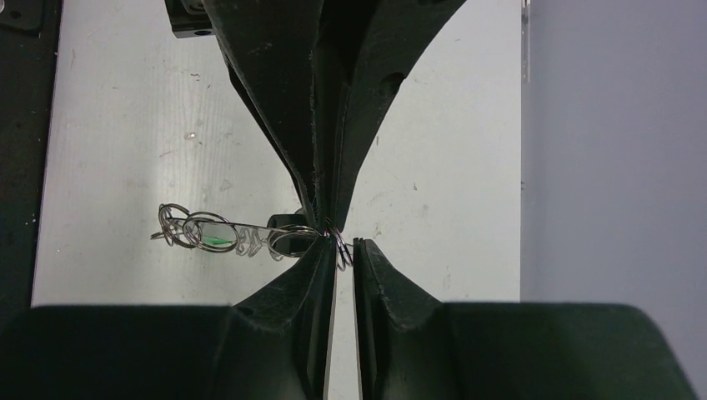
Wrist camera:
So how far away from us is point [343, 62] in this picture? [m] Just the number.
0.092
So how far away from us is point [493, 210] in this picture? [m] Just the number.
0.641
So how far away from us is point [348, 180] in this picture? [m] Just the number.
0.129
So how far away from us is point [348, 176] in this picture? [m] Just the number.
0.127
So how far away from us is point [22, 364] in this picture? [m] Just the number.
0.030
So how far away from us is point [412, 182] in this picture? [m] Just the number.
0.528
